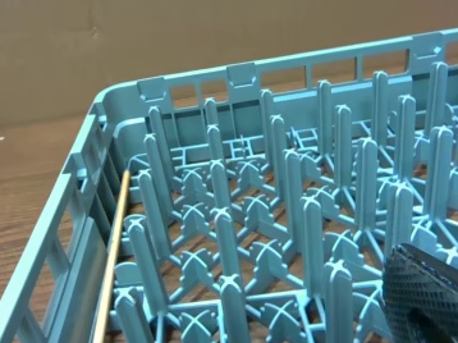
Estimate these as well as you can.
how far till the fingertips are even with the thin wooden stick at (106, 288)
About 5.7 in
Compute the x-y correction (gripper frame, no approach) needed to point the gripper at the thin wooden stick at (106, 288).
Left: 2.2 in / down: 6.6 in
